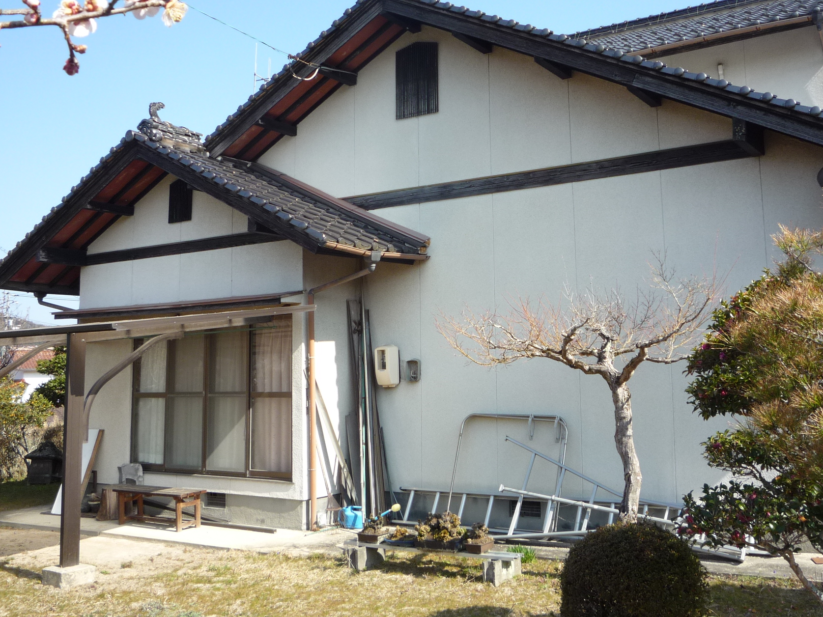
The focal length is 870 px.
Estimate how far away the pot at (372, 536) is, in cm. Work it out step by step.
Edges: (357, 537), (387, 533)
Real span ≈ 26.6 cm
Span in pixels = √((387 - 357)² + (537 - 533)²) = 30 px
Distance from the camera = focal length · real span / span in pixels = 870 · 26.6 / 30 = 771.4 cm
